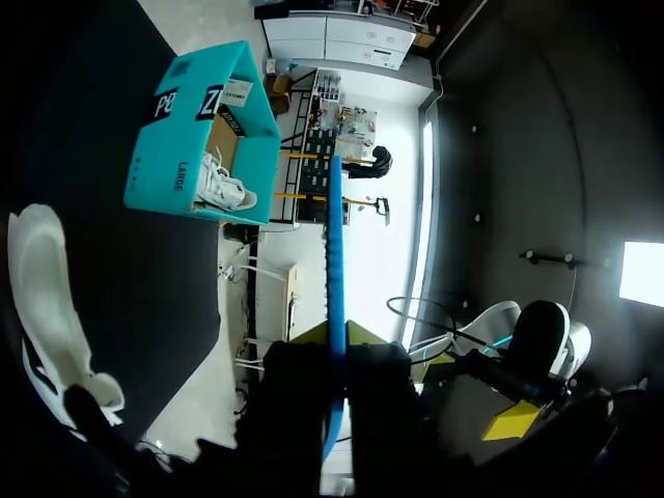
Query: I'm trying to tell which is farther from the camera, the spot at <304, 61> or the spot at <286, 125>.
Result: The spot at <286, 125>.
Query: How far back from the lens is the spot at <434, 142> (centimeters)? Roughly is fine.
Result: 290 cm.
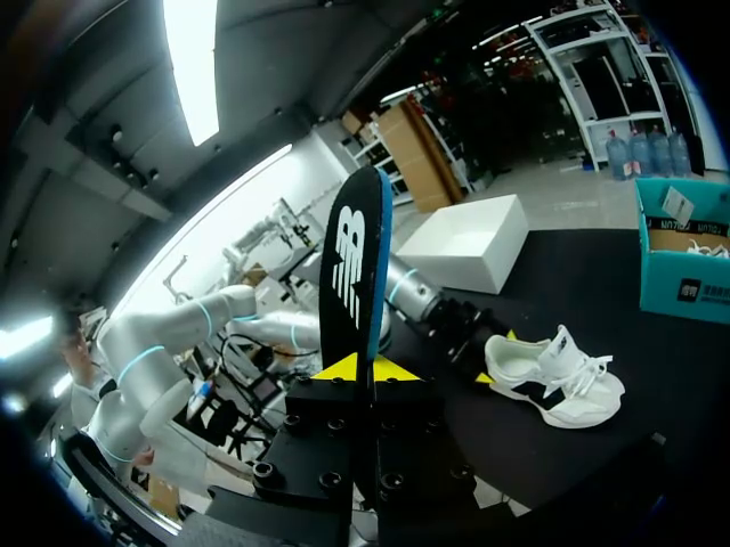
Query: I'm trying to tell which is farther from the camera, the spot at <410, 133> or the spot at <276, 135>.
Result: The spot at <276, 135>.
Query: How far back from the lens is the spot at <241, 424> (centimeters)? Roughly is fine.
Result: 186 cm.
